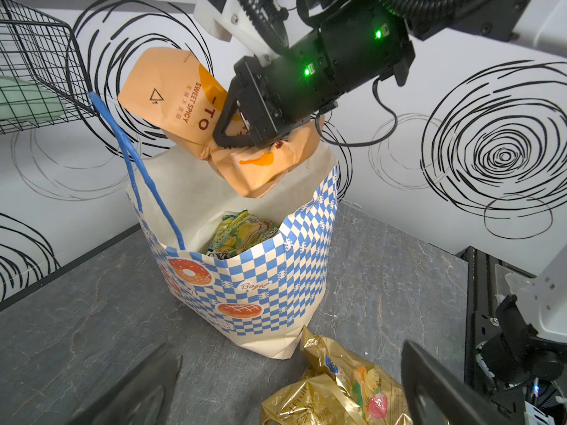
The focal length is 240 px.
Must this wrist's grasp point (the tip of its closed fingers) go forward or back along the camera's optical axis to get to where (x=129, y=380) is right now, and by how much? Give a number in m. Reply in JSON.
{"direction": "back", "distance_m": 0.022}

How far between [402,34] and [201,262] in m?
0.237

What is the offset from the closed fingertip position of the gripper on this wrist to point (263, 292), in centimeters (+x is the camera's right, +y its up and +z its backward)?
(-2.3, -3.0, -16.7)

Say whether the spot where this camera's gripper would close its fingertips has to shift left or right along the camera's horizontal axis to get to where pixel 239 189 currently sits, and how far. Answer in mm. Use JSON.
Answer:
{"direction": "left", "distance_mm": 45}

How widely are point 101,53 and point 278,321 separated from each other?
51.8 centimetres

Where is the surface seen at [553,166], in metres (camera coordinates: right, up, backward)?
(0.556, 0.088, -0.470)

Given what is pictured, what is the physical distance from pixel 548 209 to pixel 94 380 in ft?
2.973

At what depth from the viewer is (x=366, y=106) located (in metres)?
0.623

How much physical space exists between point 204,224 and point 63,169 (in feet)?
0.871

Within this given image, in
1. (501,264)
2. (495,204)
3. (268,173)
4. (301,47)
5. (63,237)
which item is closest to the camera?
(301,47)

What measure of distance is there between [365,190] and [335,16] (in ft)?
1.950

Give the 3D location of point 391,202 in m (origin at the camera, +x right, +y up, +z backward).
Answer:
(0.325, 0.027, -0.703)

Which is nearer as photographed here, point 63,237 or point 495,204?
point 63,237

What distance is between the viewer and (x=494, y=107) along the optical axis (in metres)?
0.481

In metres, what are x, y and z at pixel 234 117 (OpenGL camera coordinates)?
(-0.054, 0.099, -0.268)

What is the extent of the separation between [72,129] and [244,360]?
19.15 inches

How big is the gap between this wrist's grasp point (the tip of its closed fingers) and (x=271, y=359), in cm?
34.3

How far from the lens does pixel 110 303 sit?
0.434 metres

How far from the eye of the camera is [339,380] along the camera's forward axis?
30.2 cm

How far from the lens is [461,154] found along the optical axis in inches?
21.64

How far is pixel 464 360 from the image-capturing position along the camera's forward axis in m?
0.413

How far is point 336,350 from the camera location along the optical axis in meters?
0.345

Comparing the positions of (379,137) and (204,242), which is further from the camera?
(379,137)

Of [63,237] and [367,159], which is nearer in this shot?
[63,237]

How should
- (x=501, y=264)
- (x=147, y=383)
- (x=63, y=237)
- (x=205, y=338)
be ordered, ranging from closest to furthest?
(x=147, y=383) → (x=205, y=338) → (x=63, y=237) → (x=501, y=264)

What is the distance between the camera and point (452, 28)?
159 millimetres

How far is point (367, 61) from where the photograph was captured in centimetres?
18.5
